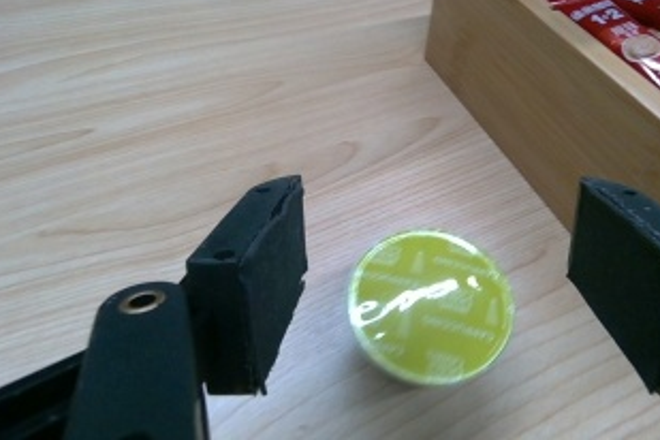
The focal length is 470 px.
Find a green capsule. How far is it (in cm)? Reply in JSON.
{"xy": [430, 306], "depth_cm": 14.3}
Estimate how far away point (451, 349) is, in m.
0.14
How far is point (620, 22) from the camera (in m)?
0.19
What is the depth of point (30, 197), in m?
0.20
